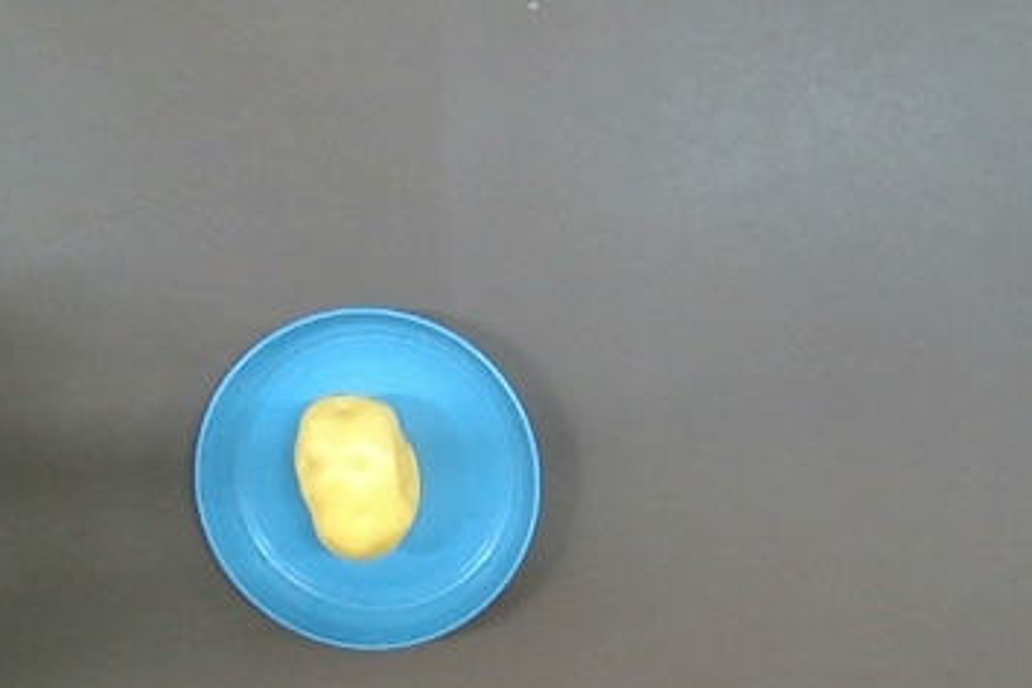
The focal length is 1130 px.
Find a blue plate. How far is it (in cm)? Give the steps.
Location: (462, 555)
Endpoints: (196, 479), (537, 479)
Size in the image = 537 - 196 = 341 px
Real size ~ 19.5 cm
Depth = focal length * real size / size in the image = 1130 * 19.5 / 341 = 64.6 cm
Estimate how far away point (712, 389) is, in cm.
65.1
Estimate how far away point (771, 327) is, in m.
0.646
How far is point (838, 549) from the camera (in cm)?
66.0
